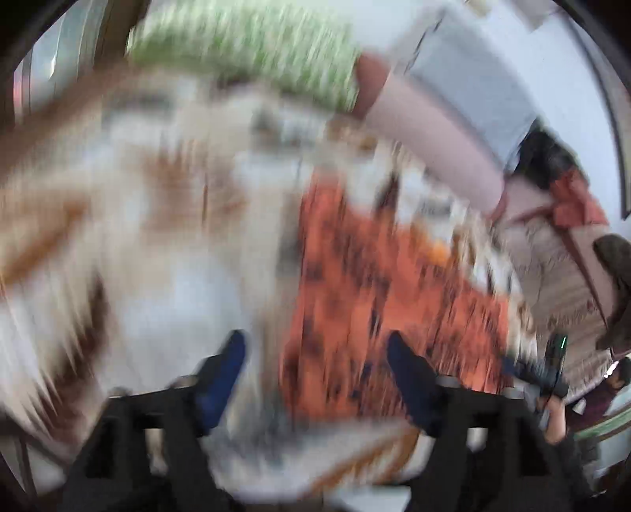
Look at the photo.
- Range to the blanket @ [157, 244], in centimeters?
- 16.7 cm
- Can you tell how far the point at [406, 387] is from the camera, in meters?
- 0.088 m
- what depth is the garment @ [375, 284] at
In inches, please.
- 9.5 in
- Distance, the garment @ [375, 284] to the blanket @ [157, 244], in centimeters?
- 20.6 cm
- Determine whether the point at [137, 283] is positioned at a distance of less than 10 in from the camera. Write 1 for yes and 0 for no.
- 1
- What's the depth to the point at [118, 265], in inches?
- 5.7 in
